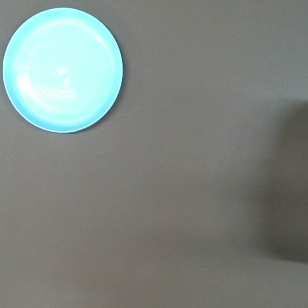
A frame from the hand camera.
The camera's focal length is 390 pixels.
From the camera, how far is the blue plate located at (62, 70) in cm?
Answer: It's 60.0 centimeters away.
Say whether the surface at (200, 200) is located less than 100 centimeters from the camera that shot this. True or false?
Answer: true
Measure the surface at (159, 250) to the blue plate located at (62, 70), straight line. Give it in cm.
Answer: ~33.1 centimeters
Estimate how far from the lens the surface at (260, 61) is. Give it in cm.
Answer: Close to 63.0 centimeters.
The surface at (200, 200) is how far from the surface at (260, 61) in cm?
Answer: Straight line: 23.2 centimeters.
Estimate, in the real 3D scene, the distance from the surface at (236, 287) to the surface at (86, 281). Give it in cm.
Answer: It's about 25.2 centimeters.
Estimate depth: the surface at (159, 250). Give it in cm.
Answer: I'd say 63.7 centimeters.
